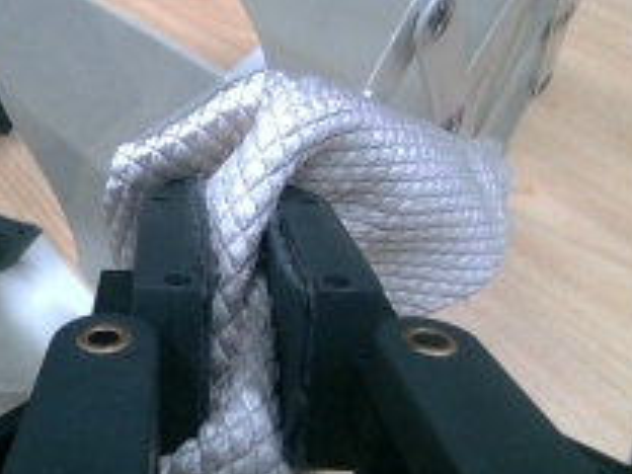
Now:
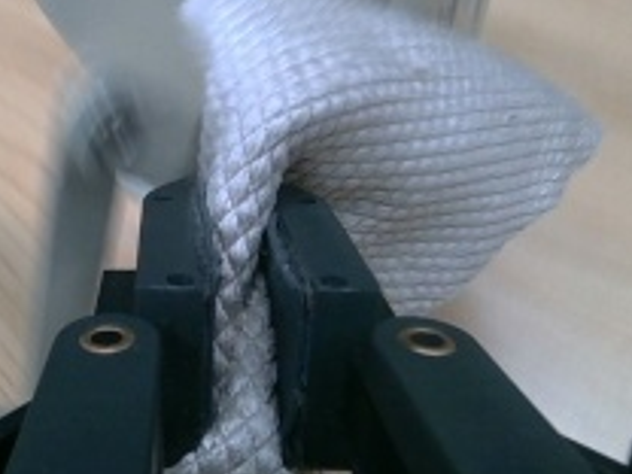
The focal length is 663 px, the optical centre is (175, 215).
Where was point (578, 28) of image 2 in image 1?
[608, 78]
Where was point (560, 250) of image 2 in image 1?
[584, 242]
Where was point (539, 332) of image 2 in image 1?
[564, 300]
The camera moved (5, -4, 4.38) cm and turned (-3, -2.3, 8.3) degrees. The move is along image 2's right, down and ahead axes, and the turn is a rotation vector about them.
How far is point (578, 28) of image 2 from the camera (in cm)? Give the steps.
Match in image 1: (608, 78)
Lens distortion: small
Without the rotation = (608, 78) rotated by (3, 2.3, -8.3) degrees = (626, -29)
Shift in y = -29 - 28 = -57 px
Pixels from centre = -29 - 215 = -244 px
Depth = (focal length · move down - pixels from centre · move ahead) / shift = (663 · (-4) - (-244) · 4.38) / (-57) = (-2652 - (-1068.72)) / (-57) = -1583.28 / (-57) = 27.8 cm
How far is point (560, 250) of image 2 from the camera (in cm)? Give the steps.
Match in image 1: (584, 242)
Lens distortion: small
Without the rotation = (584, 242) rotated by (3, 2.3, -8.3) degrees = (619, 145)
Shift in y = 145 - 250 = -105 px
Pixels from centre = 145 - 215 = -70 px
Depth = (focal length · move down - pixels from centre · move ahead) / shift = (663 · (-4) - (-70) · 4.38) / (-105) = (-2652 - (-306.6)) / (-105) = -2345.4 / (-105) = 22.3 cm
